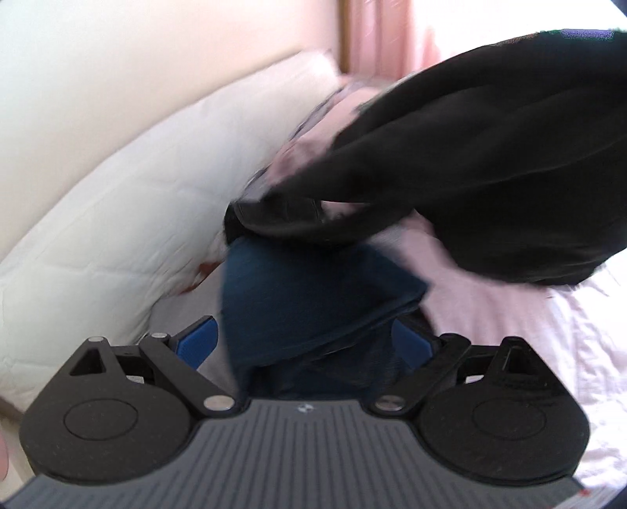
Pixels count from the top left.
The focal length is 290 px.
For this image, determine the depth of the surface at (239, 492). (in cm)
About 3.5 cm.
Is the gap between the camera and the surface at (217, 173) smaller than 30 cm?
no
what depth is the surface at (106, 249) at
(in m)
Estimated at 0.388 m.
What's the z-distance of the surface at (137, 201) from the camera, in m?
0.440 m from the camera.
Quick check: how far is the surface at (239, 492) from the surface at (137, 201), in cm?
About 50.5 cm.
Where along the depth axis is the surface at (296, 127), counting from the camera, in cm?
Close to 79.7 cm.
